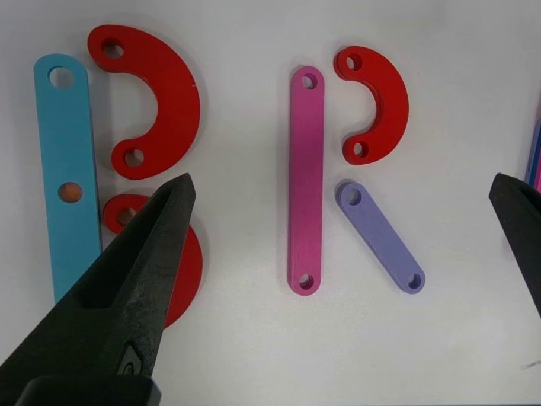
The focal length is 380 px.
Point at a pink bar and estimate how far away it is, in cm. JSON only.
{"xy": [307, 96], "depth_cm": 21.4}
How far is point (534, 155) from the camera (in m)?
0.283
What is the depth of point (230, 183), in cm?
20.8
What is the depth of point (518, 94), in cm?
27.8
